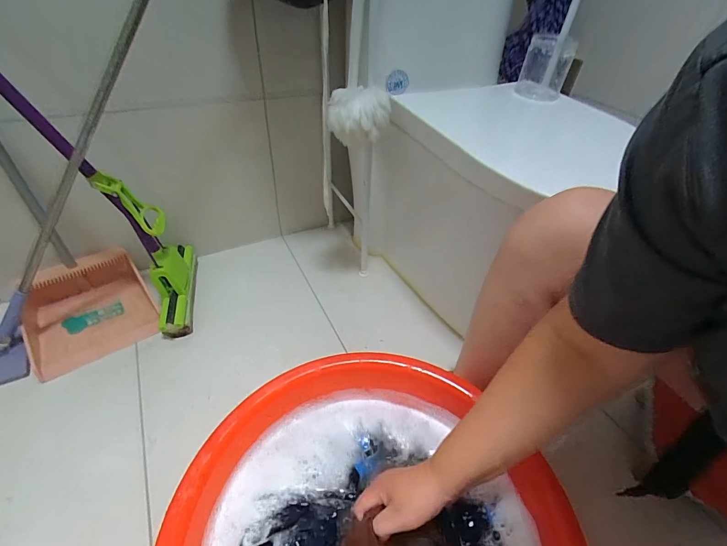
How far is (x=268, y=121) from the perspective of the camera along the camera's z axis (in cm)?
101.4

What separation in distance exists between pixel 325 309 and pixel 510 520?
584mm

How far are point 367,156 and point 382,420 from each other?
0.491m

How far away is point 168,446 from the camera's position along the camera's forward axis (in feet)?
2.171

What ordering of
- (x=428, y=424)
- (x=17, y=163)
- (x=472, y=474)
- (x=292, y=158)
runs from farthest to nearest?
(x=292, y=158)
(x=17, y=163)
(x=428, y=424)
(x=472, y=474)

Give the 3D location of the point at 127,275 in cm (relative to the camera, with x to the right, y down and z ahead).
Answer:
(-60.4, 0.6, 91.8)

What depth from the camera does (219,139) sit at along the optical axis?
1.016 meters

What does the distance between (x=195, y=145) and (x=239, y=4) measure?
1.294ft

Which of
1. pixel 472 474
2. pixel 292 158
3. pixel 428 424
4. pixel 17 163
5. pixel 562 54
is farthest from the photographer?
pixel 292 158

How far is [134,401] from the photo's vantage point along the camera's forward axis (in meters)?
0.706

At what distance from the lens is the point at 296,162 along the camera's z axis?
1221 mm

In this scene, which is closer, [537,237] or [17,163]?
[537,237]

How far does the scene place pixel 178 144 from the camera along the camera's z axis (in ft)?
3.298

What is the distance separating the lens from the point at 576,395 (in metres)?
0.329

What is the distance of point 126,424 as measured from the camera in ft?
2.189

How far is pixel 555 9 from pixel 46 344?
4.627 ft

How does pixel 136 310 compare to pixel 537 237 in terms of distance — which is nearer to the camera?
pixel 537 237

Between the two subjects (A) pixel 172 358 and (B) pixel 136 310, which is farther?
(B) pixel 136 310

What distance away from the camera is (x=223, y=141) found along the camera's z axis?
40.66 inches

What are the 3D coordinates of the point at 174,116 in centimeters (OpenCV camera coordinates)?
(-47.9, -39.7, 90.5)

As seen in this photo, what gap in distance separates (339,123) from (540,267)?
0.401m

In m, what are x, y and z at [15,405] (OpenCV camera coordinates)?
(-0.668, 0.254, 0.687)

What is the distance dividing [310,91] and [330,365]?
71.8 cm
